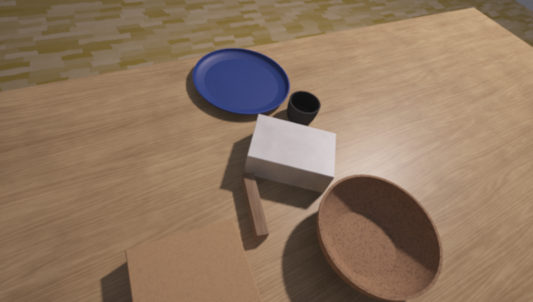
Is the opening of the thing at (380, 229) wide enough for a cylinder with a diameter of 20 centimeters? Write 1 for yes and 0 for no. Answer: 0
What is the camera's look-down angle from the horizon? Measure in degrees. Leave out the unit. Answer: 52
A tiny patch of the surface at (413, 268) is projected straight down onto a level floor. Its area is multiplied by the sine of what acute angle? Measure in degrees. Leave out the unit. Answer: 42
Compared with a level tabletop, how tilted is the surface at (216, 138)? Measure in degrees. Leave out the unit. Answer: 0
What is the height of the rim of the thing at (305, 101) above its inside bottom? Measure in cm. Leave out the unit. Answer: 3
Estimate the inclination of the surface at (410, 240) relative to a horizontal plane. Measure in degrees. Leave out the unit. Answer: 44
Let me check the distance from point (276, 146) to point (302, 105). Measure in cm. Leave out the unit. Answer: 13
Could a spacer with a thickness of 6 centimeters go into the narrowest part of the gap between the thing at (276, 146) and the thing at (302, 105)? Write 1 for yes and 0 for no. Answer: 0
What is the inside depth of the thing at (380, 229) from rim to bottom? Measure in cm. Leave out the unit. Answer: 4
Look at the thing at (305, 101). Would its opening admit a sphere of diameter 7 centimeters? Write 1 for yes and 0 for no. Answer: 0
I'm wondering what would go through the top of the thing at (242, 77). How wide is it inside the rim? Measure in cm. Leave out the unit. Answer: 15
